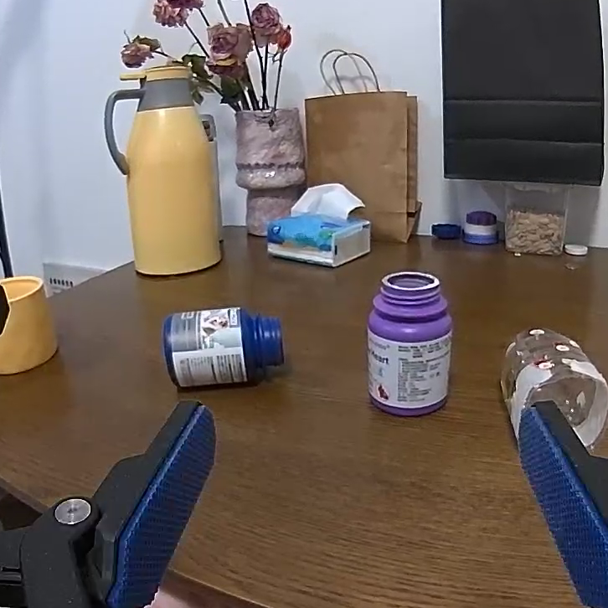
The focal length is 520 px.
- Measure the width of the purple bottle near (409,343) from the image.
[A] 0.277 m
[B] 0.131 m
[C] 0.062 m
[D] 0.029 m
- [C] 0.062 m
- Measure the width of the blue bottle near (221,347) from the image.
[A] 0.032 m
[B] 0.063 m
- [B] 0.063 m
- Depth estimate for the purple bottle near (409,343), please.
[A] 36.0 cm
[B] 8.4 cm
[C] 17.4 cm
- [A] 36.0 cm
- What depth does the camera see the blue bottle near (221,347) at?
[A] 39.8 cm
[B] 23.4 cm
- [A] 39.8 cm
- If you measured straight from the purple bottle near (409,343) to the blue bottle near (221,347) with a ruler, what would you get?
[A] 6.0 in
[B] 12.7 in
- [A] 6.0 in
